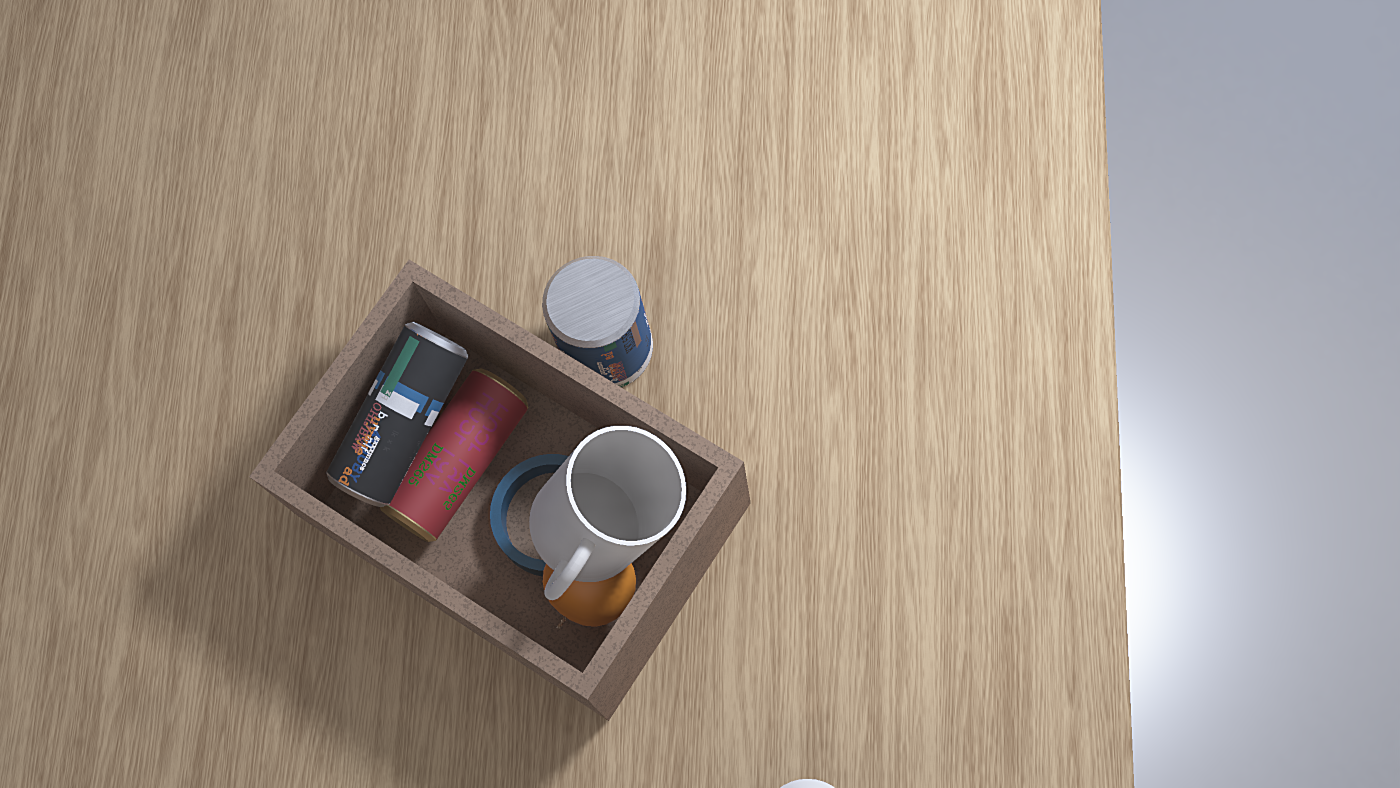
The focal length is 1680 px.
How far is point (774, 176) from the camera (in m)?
1.40
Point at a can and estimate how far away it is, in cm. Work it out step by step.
Pixel: (396, 415)
Edge pixels: (353, 496), (439, 335)
Span in the image = √((439 − 353)² + (496 − 335)²) = 183 px
True span ≈ 13.5 cm
Distance from the camera = focal length × true span ÷ span in the image = 1680 × 13.5 ÷ 183 = 123.9 cm
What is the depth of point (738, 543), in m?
1.31
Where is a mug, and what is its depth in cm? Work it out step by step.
Pixel: (612, 499)
Edge pixels: (541, 557), (669, 448)
Span in the image = √((669 − 541)² + (557 − 448)²) = 168 px
True span ≈ 12.4 cm
Distance from the camera = focal length × true span ÷ span in the image = 1680 × 12.4 ÷ 168 = 124.0 cm
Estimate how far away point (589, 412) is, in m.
1.31
